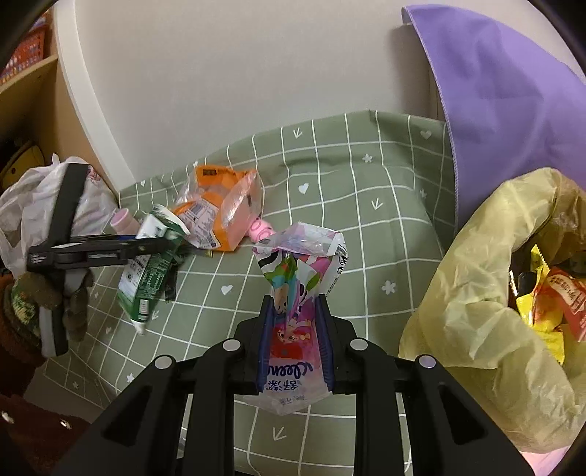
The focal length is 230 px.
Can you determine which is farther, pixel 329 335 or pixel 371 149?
pixel 371 149

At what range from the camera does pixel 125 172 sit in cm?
41.0

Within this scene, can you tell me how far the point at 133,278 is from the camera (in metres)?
0.24

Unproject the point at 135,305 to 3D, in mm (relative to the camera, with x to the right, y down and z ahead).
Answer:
(-205, 78, 235)

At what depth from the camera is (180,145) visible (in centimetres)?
36.4

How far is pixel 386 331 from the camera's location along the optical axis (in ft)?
0.62

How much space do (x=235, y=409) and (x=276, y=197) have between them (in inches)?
10.85

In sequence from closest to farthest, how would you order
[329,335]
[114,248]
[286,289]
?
[329,335] < [286,289] < [114,248]

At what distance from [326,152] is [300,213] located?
94 millimetres

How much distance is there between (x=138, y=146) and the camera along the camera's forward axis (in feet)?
1.21

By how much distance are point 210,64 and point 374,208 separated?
0.32 metres

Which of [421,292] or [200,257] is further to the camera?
[200,257]

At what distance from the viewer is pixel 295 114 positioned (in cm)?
30.0

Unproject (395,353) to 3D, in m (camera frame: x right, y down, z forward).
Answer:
(0.093, 0.098, 0.175)

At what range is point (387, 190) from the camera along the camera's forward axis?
25.0cm

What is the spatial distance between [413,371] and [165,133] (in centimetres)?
47.8

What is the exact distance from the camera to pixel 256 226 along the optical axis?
295 millimetres

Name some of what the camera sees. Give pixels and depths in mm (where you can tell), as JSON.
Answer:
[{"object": "bench", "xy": [366, 204], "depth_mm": 255}, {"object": "yellow trash bag", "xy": [488, 310]}, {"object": "thin cartoon-printed wrapper", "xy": [297, 293], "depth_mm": 112}]
